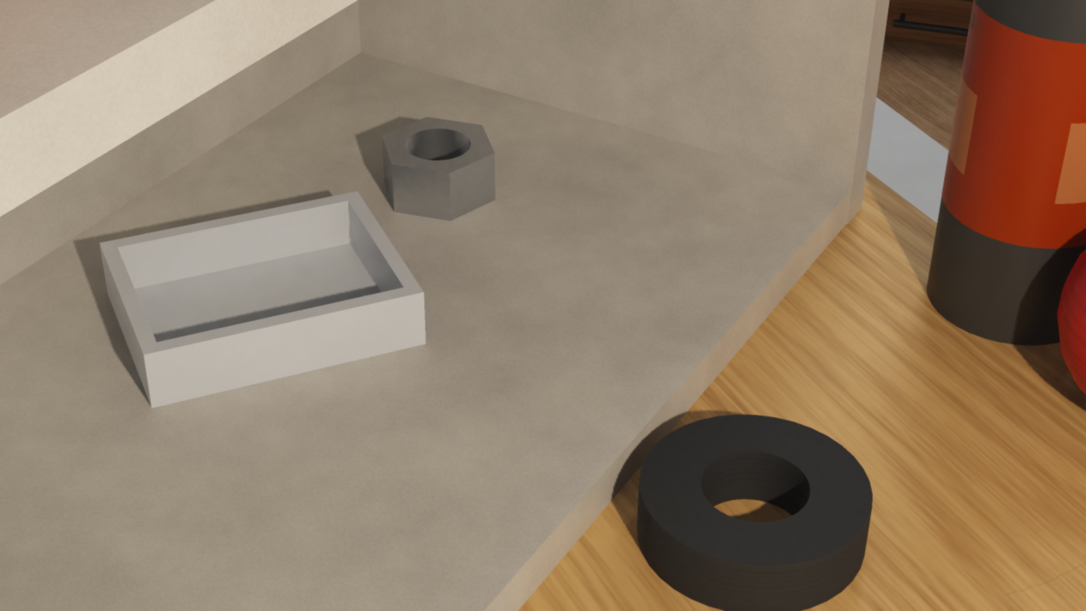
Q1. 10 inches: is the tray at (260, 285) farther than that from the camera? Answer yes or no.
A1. Yes

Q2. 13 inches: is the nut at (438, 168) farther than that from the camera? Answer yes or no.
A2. Yes

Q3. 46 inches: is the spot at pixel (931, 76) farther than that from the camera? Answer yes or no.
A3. Yes

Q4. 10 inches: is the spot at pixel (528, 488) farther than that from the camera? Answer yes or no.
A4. Yes

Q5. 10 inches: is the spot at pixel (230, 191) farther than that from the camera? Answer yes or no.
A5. Yes

